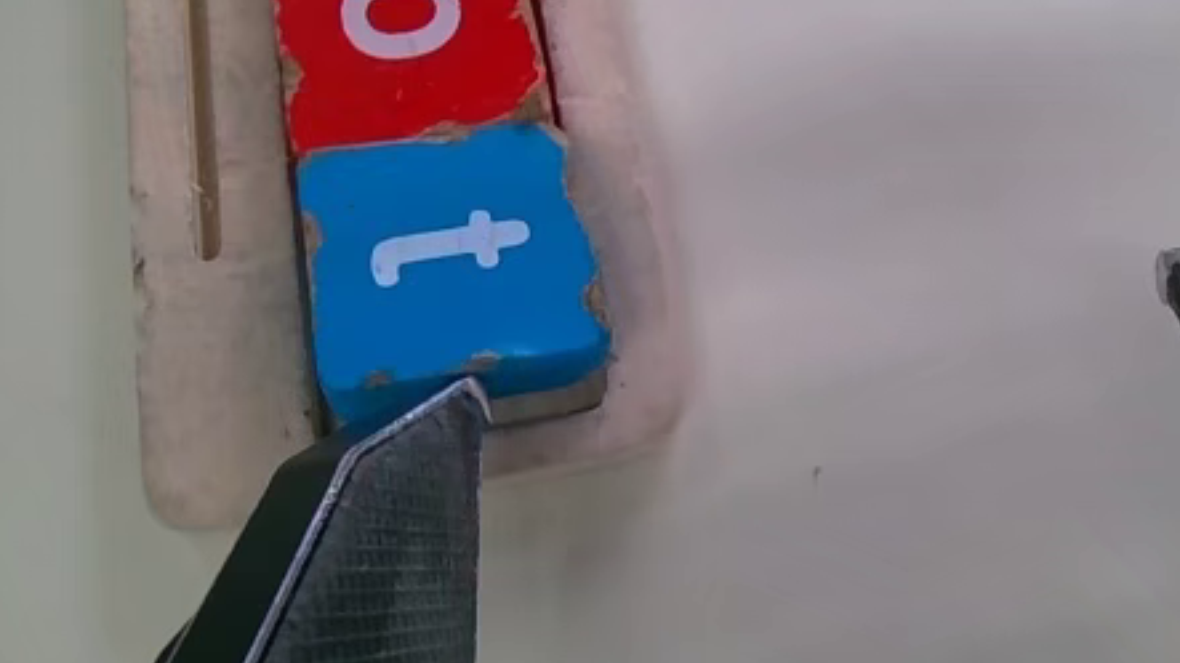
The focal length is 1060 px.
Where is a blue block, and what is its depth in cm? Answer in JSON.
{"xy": [451, 259], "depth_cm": 11.6}
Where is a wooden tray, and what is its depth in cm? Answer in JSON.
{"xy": [219, 320], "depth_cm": 11.3}
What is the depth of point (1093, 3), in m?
0.153
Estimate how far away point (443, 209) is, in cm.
11.8
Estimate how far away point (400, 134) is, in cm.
12.0
